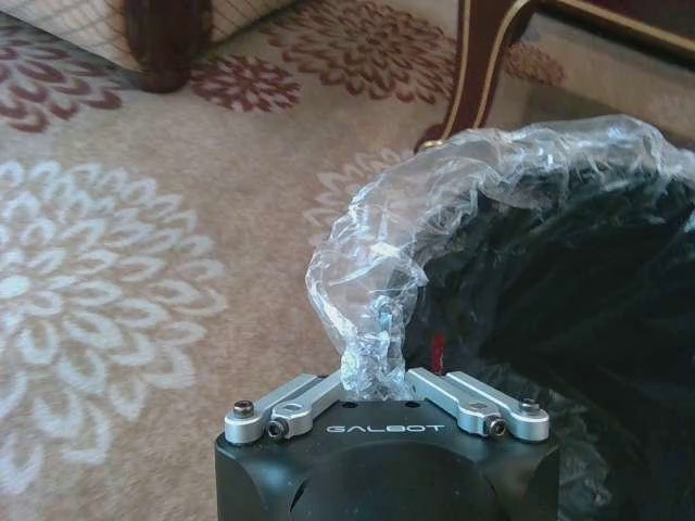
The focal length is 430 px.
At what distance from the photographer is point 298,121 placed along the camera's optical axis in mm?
805

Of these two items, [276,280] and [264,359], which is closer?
[264,359]

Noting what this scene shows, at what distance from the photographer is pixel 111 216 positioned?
0.570 m

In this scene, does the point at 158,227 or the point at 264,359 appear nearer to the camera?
the point at 264,359

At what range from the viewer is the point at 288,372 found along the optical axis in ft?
1.584

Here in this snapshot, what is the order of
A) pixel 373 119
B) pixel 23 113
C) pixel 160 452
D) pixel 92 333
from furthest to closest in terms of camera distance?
1. pixel 373 119
2. pixel 23 113
3. pixel 92 333
4. pixel 160 452

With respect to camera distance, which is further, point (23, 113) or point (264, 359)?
point (23, 113)

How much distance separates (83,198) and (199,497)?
0.424 m

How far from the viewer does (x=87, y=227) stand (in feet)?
1.805

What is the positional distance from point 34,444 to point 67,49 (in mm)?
738

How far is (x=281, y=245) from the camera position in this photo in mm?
600

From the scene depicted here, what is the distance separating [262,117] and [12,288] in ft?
1.581

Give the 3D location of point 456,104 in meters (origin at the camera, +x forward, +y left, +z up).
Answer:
(0.697, -0.175, 0.265)

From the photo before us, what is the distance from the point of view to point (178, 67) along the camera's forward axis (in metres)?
0.752

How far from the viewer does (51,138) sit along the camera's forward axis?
63.9 centimetres

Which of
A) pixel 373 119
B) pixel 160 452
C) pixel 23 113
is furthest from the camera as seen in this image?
pixel 373 119

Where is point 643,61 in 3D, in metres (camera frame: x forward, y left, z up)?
(1.480, -1.026, 0.717)

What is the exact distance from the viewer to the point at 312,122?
81.2 centimetres

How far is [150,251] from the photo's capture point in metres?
0.548

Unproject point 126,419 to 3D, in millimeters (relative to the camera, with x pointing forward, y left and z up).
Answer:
(416, 218, -150)

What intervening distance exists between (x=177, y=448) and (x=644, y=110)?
4.656 ft

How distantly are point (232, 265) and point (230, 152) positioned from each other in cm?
23.9

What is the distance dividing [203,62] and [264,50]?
0.155m
